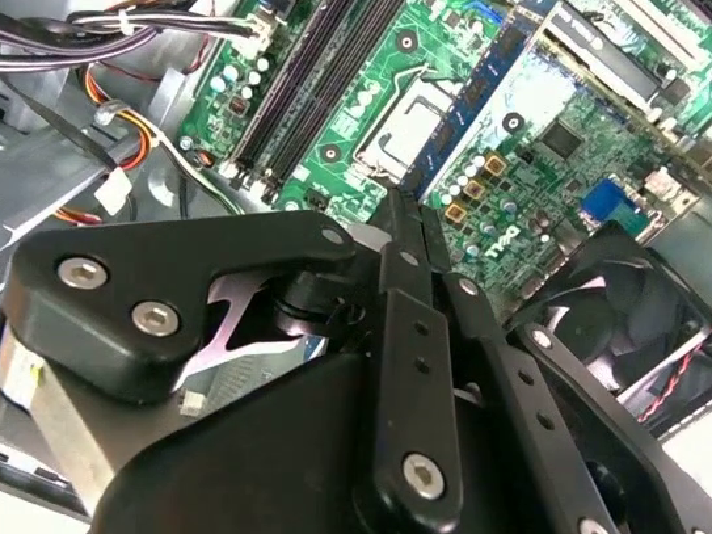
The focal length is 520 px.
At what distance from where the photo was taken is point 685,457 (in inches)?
7.74

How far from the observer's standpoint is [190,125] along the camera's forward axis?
302 millimetres

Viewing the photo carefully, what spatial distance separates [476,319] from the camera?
0.118 m

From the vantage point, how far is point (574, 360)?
0.395ft

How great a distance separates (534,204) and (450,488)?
0.911 ft

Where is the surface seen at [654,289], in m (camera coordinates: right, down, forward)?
(0.129, 0.010, 0.221)

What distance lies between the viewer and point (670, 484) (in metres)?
0.090

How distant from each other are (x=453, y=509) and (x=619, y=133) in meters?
0.287

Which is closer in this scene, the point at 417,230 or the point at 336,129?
the point at 417,230

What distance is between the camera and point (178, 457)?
62 millimetres

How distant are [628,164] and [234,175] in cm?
23.1

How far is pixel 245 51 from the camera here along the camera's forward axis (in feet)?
0.836

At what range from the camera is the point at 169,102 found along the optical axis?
299mm

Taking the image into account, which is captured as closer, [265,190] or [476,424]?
[476,424]

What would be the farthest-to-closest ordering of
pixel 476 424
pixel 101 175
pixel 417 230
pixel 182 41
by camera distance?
pixel 182 41, pixel 101 175, pixel 417 230, pixel 476 424

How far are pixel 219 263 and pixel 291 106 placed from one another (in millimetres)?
214

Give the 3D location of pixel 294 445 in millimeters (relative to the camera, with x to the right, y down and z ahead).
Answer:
(-8, 24, 70)

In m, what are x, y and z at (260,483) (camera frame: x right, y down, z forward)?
(-0.012, 0.026, 0.063)

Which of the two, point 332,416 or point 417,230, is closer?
point 332,416

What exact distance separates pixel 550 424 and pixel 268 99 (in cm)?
24.1

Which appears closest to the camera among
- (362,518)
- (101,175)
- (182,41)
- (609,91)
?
(362,518)

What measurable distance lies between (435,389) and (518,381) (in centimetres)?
2.1

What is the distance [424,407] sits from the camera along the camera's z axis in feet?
0.249
